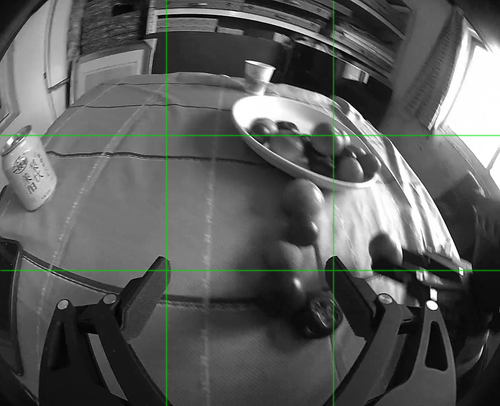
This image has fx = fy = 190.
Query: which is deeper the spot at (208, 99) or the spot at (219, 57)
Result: the spot at (219, 57)
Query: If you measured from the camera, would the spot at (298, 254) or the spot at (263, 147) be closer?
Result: the spot at (298, 254)
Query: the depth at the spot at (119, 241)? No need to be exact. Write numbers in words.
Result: six inches
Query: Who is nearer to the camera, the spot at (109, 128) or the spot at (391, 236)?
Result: the spot at (391, 236)
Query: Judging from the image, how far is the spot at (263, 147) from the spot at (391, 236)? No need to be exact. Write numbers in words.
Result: six inches
